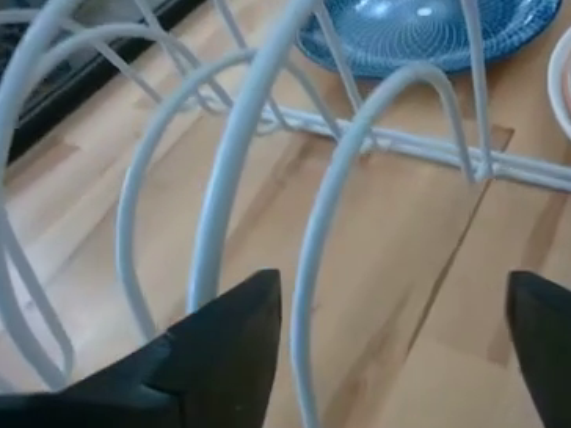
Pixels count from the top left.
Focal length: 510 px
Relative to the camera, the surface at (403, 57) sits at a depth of 14.7 inches.
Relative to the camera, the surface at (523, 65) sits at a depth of 13.5 inches.
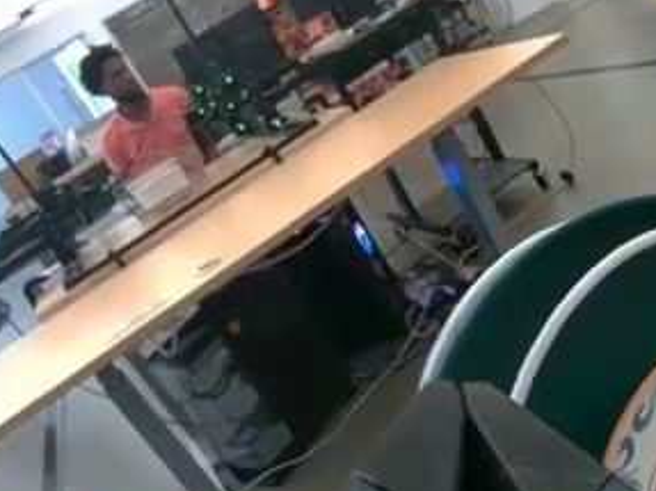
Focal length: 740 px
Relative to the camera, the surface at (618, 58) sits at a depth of 151.4 inches.
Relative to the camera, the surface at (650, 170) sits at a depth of 108.3 inches.
